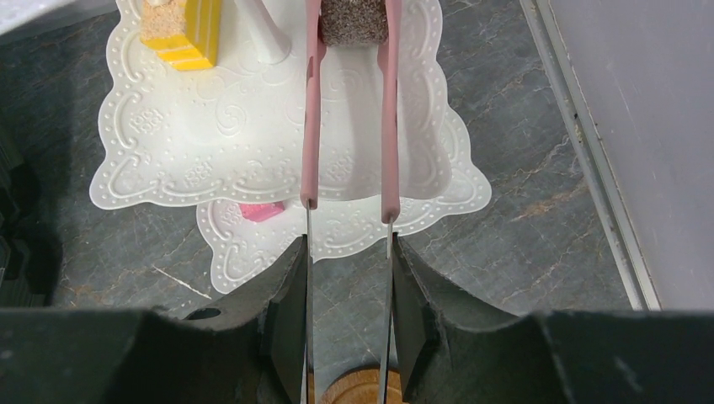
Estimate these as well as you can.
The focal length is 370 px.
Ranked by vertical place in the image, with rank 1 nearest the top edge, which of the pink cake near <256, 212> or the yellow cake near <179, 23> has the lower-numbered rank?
the yellow cake
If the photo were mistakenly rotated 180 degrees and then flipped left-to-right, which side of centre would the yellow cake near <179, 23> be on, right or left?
left
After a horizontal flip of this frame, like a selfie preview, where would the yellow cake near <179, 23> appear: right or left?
right
